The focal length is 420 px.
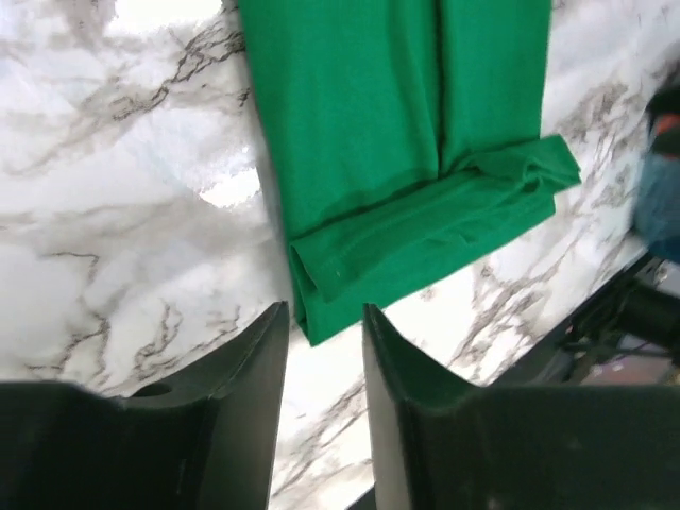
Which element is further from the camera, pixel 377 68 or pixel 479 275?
pixel 479 275

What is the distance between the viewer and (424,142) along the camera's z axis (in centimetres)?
21.6

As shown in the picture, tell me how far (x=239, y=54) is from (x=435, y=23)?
9.9cm

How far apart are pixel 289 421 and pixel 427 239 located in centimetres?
13.1

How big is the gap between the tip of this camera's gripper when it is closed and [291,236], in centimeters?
5.3

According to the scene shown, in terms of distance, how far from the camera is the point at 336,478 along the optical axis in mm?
285

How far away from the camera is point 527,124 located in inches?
10.43

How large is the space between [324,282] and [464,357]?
0.19 meters

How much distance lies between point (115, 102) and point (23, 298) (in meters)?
0.08

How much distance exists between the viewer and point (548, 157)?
0.25 m

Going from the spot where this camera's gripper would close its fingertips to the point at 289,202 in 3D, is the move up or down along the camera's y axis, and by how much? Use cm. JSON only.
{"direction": "up", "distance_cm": 4.4}

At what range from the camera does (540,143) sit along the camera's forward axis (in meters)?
0.26

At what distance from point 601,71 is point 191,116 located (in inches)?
12.22

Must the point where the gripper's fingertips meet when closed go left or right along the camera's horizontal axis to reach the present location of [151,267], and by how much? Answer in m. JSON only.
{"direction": "left", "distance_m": 0.071}

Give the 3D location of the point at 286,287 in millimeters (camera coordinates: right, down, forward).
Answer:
(-28, 14, 209)

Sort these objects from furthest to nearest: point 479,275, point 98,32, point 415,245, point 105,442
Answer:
point 479,275 > point 415,245 > point 98,32 > point 105,442

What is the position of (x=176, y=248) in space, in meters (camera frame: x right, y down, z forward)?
(-0.068, -0.005, 0.171)

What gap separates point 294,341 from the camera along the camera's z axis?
224 mm

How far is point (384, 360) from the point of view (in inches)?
3.58

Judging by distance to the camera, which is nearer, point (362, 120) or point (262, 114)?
point (262, 114)

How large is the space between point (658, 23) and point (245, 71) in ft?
1.20

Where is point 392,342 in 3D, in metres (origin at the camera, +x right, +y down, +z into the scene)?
(0.012, 0.020, 0.103)

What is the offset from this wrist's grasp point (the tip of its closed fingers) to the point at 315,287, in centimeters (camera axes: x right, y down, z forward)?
(-0.7, -0.6, 4.9)

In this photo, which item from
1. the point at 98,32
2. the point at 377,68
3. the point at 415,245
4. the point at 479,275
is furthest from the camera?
the point at 479,275

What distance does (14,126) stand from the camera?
0.13 meters

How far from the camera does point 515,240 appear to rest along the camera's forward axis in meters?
0.32

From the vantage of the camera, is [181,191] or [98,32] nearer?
[98,32]
